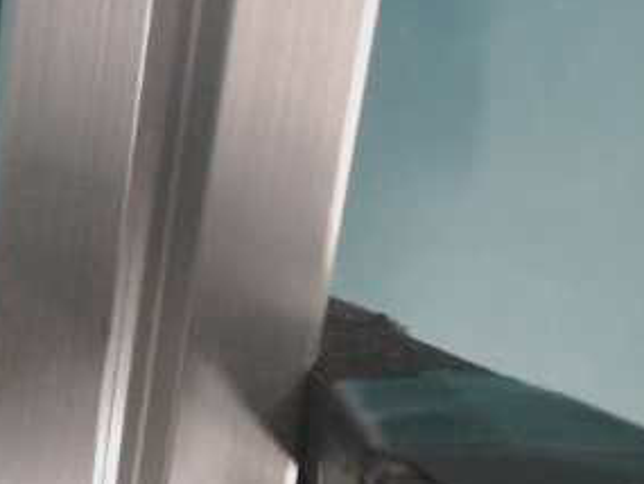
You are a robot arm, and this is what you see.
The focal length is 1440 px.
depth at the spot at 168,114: 118 mm
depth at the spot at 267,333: 121 mm
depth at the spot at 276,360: 122 mm
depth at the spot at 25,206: 115 mm
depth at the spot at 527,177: 159 mm
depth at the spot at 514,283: 163 mm
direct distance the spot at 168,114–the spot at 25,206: 14 mm
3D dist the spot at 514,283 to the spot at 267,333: 49 mm
